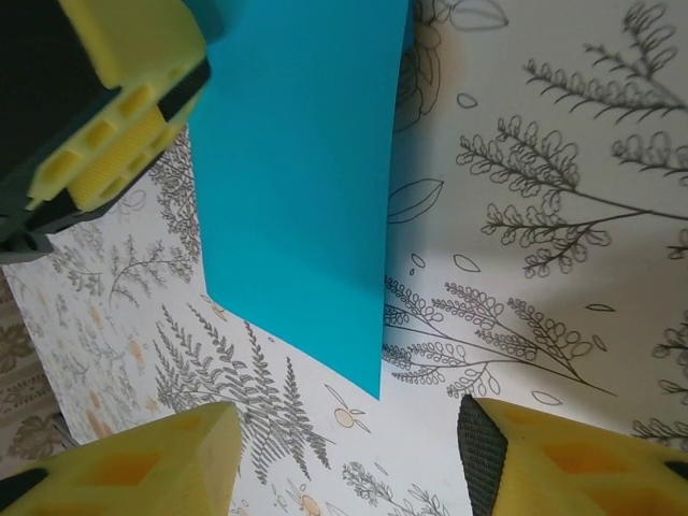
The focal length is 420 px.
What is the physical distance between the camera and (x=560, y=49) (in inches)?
2.97

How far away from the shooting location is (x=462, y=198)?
96 millimetres

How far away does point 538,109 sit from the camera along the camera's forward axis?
81 mm

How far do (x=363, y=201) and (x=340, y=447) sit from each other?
0.326 ft

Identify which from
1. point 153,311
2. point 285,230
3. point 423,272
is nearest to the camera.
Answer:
point 423,272

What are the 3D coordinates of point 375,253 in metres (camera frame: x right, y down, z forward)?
(0.008, -0.001, 0.117)

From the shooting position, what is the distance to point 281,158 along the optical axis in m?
0.13

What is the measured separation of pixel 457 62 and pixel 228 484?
9.9 centimetres

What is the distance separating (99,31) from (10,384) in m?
0.66

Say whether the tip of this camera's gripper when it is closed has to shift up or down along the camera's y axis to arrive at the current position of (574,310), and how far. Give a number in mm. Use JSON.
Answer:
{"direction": "up", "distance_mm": 24}

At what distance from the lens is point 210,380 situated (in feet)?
0.70

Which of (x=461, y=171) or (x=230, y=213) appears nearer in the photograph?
(x=461, y=171)

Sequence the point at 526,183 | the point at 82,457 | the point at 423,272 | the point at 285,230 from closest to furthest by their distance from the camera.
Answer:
the point at 82,457 < the point at 526,183 < the point at 423,272 < the point at 285,230

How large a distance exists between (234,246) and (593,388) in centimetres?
12.2

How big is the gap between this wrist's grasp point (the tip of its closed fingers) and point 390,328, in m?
0.04

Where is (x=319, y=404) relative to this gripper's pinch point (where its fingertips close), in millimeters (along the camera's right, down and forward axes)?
(-12, 20, 66)

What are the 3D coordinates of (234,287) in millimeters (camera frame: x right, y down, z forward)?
(-45, 12, 167)

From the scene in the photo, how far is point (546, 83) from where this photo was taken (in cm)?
7.8

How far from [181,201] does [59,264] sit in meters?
0.21

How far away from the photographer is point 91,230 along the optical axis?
0.25 meters

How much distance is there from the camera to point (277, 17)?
0.11m

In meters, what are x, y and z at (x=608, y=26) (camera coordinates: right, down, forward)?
(0.044, -0.039, 0.070)

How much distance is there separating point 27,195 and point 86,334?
0.29 meters

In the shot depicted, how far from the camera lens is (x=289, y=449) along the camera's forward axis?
185mm

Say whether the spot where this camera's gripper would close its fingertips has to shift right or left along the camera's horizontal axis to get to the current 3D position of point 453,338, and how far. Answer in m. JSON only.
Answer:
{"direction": "right", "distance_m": 0.027}

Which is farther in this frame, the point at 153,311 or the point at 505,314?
the point at 153,311
